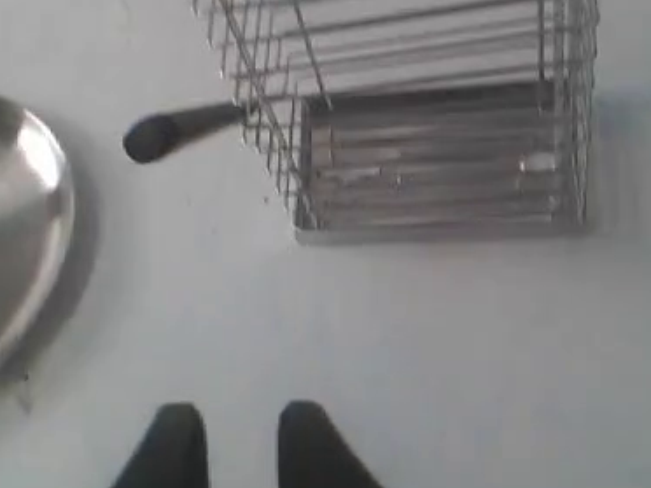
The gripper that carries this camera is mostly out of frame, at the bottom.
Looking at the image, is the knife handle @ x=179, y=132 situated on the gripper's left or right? Left.
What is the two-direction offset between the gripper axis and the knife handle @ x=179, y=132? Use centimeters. 2.1 cm left / 4.8 cm down.
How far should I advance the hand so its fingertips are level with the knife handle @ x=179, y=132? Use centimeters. About 44.6 cm.
